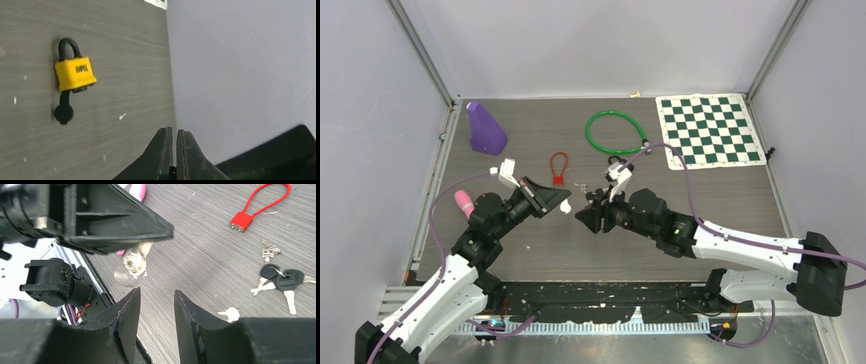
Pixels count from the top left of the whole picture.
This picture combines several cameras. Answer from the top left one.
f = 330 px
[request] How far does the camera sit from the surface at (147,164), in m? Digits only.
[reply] 0.097
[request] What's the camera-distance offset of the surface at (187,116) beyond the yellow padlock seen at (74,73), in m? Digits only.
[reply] 0.455
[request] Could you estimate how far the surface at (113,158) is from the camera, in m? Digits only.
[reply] 0.520
